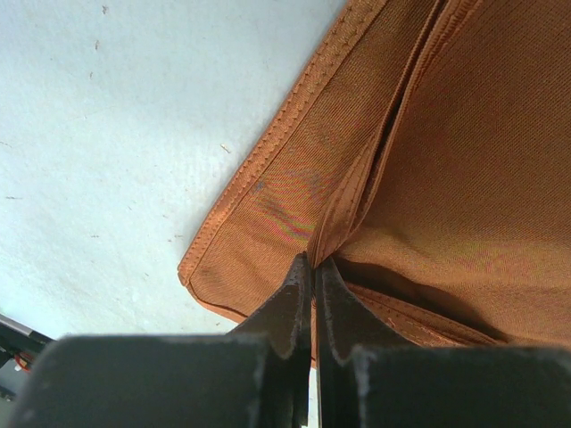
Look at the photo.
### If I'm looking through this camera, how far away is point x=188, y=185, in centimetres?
About 17.4 centimetres.

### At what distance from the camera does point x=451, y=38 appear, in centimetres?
Depth: 9.3 centimetres.

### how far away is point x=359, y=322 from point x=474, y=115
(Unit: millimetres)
It's about 66 millimetres.

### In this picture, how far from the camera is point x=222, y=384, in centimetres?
The depth is 3.1 centimetres.

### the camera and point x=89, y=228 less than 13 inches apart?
yes

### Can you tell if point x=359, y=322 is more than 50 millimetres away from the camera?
yes

